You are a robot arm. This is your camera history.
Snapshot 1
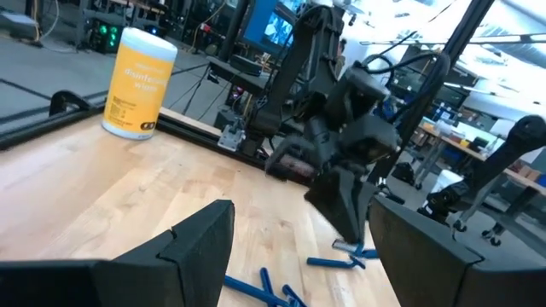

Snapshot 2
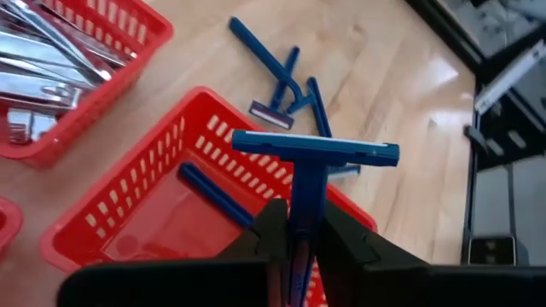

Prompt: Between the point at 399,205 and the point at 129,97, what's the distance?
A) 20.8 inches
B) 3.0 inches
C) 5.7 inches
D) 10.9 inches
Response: D

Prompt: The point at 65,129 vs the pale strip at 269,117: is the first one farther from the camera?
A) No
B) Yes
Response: A

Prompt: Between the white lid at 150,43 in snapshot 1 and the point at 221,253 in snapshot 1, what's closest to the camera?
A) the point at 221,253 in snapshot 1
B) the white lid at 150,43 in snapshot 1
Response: A

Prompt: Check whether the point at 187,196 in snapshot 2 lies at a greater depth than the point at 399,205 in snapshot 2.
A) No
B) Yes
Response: A

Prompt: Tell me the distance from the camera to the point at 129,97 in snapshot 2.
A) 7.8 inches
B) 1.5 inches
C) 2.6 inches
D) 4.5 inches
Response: A

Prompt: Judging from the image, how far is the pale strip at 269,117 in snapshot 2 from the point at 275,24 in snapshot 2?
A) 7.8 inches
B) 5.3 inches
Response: B

